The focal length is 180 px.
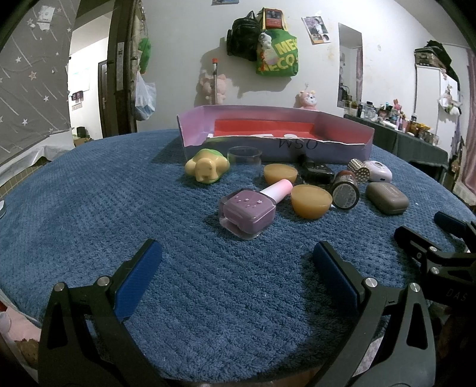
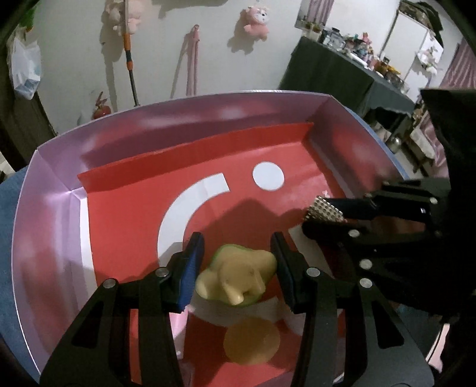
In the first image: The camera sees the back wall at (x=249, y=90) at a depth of 129.0 centimetres.
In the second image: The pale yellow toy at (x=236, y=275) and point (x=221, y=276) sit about 0.7 centimetres from each other.
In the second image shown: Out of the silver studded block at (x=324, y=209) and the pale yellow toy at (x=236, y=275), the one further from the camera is the silver studded block.
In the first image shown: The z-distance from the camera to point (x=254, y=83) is 126.3 centimetres.
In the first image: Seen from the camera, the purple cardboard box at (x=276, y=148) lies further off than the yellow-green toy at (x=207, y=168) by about 6.0 centimetres.
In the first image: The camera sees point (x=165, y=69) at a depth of 114.5 centimetres.
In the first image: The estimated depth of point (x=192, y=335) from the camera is 6.5 centimetres.
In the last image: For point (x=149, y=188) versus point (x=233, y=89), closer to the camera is point (x=149, y=188).
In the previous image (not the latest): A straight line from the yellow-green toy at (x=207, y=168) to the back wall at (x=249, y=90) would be 134.9 centimetres long.
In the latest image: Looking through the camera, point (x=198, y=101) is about 13.3 centimetres away.
